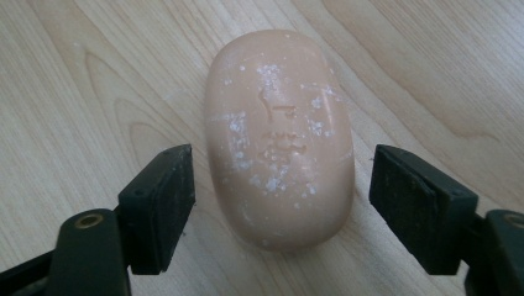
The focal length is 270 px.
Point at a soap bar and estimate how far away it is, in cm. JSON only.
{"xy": [278, 132], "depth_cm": 9.7}
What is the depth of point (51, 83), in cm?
13.6
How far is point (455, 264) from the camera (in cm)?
6.7
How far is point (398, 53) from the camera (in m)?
0.129
